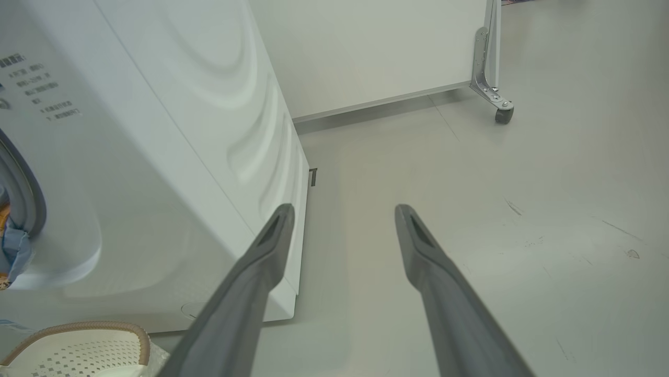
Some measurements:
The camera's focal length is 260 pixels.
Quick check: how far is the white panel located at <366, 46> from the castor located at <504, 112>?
around 49.2 cm

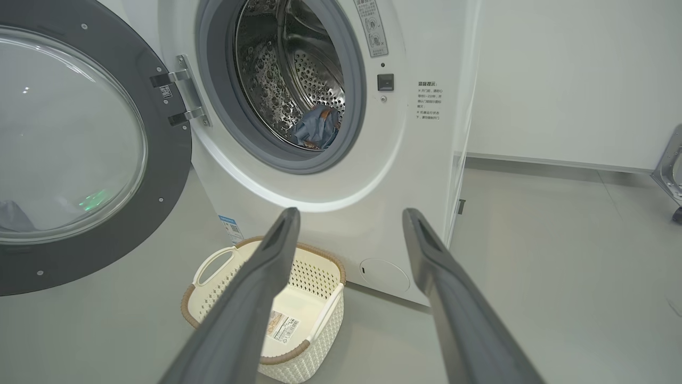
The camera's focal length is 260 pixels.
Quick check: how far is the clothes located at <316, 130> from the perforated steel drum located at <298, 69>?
around 38.4 cm

